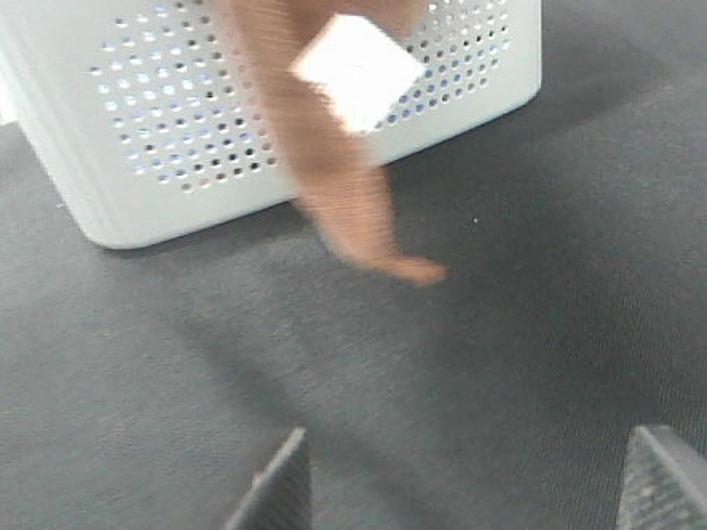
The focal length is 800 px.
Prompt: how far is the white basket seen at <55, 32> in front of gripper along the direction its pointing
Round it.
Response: roughly 24 centimeters

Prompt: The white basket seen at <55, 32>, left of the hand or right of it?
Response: left

